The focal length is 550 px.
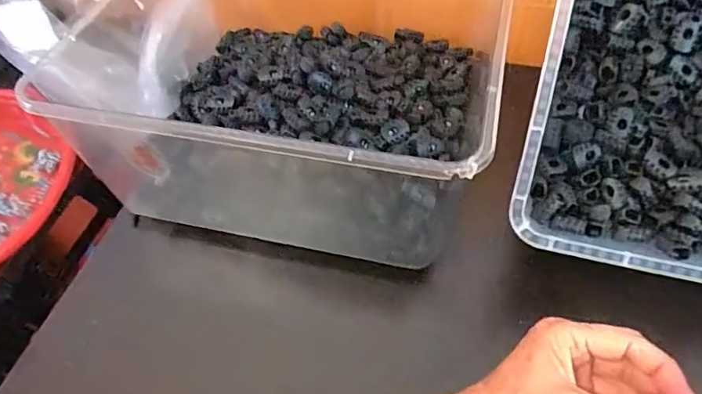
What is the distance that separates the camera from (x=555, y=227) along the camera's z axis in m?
0.363

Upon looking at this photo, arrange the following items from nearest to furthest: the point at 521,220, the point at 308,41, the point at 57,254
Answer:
the point at 521,220 → the point at 57,254 → the point at 308,41

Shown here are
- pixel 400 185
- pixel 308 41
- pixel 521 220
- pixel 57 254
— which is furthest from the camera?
pixel 308 41

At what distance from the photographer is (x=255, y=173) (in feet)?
1.331

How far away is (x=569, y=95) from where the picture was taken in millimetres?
390

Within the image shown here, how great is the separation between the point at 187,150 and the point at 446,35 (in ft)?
0.948

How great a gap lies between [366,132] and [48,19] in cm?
39.7

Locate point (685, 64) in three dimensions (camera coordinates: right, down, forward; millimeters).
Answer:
(235, -93, 402)

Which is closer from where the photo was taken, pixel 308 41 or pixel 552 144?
pixel 552 144

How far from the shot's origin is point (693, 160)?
1.241ft

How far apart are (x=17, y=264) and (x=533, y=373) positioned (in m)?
0.416

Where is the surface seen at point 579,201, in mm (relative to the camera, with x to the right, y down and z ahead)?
(148, 3, 368)

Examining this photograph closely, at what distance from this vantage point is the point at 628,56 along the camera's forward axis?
0.405 m

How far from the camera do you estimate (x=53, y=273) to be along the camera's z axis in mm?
493

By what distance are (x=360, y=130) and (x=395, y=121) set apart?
0.102ft

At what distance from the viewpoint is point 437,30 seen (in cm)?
55.9

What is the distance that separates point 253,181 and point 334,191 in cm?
6.1

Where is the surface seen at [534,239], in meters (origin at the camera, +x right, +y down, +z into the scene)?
(0.117, 0.027, 0.359)

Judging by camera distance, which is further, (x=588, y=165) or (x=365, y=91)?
(x=365, y=91)

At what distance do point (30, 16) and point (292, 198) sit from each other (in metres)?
0.383

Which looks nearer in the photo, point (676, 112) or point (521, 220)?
point (521, 220)

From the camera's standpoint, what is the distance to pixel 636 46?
1.335 feet

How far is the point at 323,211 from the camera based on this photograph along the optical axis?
16.09 inches
